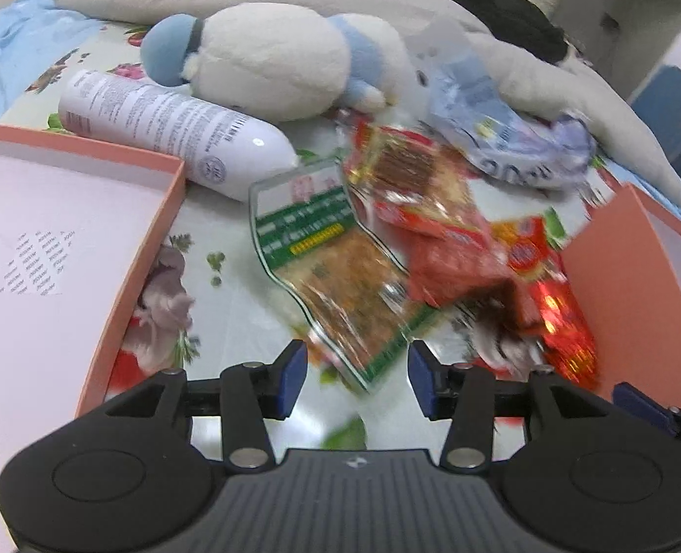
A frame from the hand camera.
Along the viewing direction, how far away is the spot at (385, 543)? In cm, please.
It's 4.1 centimeters away.
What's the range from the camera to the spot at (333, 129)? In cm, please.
Depth: 34.7 centimeters.
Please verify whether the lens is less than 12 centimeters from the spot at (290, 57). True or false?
False
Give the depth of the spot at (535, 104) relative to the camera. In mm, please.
It's roughly 507 millimeters from the lens.
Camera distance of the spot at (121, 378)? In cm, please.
About 17.5 centimeters from the camera.
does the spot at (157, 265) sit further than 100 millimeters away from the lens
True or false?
True
